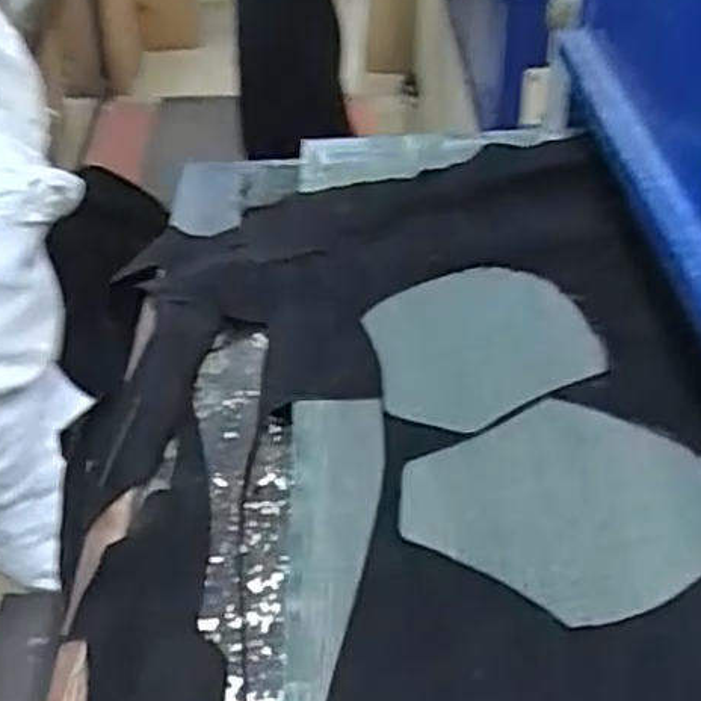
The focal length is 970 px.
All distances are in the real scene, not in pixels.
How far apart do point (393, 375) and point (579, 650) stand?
268 millimetres

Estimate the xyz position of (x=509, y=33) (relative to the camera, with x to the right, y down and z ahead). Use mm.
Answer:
(267, -532, 1645)

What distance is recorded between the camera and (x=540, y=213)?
902 millimetres

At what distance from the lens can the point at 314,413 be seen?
753 mm

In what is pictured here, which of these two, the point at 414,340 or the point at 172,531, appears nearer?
the point at 172,531

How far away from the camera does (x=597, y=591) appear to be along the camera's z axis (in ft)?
2.007

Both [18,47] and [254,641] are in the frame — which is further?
[18,47]

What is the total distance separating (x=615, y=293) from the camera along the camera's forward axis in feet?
2.654

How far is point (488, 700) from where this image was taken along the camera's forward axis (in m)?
0.535

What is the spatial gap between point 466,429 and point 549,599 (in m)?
0.154

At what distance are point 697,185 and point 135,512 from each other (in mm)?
486

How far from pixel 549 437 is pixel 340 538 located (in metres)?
0.184

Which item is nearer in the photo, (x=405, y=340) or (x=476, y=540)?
(x=476, y=540)

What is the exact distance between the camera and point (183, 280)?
0.911 metres

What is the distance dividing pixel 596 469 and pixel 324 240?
36.7 cm

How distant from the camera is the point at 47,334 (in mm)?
1710

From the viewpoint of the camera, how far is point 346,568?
62.5 centimetres

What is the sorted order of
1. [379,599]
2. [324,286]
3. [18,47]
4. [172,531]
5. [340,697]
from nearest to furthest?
[340,697] → [379,599] → [172,531] → [324,286] → [18,47]

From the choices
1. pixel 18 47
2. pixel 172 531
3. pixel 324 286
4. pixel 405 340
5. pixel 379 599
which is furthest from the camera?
pixel 18 47

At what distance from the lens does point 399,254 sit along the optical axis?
901 millimetres

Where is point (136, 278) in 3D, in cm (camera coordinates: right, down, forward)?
(-20.3, -6.8, 90.9)

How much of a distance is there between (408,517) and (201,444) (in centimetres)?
19.3

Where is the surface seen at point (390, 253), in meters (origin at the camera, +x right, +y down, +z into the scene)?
(0.037, -0.091, 0.905)
